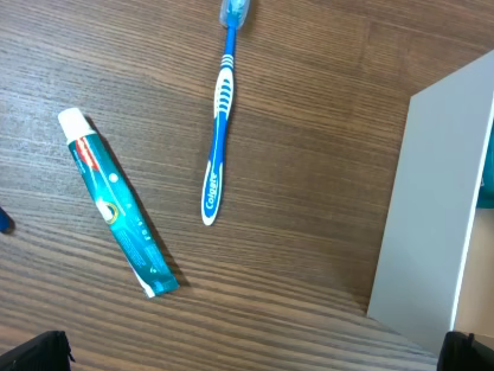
If the camera pans steadily, which direction, left or right, keeps the teal toothpaste tube in view the longest?
A. right
B. left
B
If this photo were rotated a quarter turn clockwise, which part would the teal toothpaste tube end up in, bottom or top?
A. top
B. bottom
A
